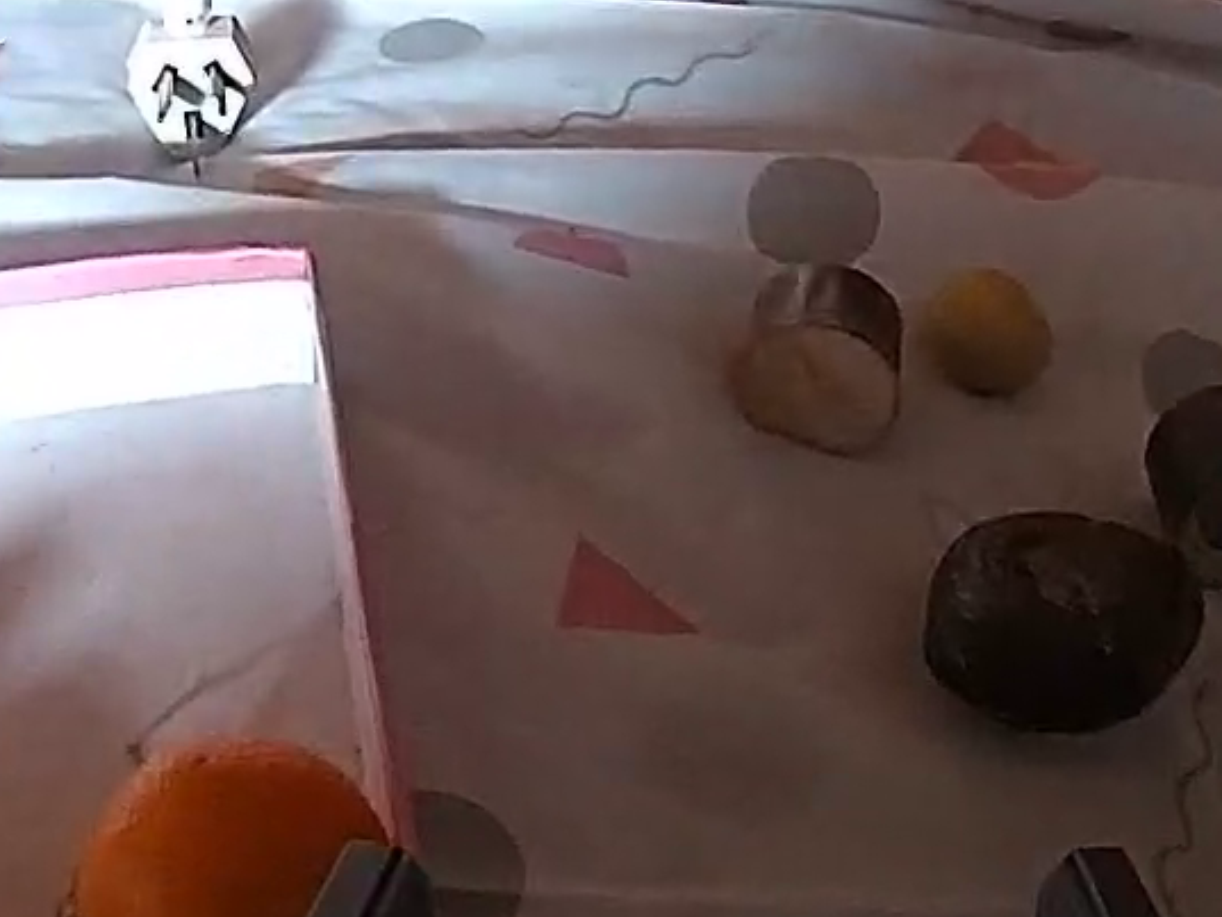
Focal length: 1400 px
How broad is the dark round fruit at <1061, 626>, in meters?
0.047 meters
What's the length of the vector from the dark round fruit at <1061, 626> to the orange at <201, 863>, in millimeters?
139 millimeters
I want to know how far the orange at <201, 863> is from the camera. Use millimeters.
154 millimeters
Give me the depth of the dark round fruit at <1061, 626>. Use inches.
8.9 inches
